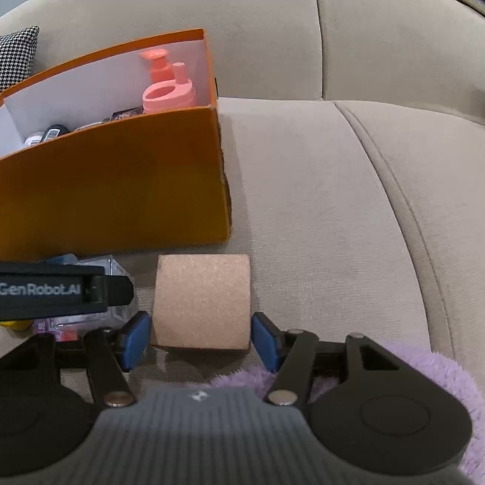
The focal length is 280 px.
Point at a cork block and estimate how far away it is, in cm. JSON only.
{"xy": [202, 298], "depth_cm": 13.6}
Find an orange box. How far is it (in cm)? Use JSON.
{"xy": [93, 194], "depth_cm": 16.2}
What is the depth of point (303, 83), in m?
0.372
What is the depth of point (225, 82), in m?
0.381
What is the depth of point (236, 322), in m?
0.129
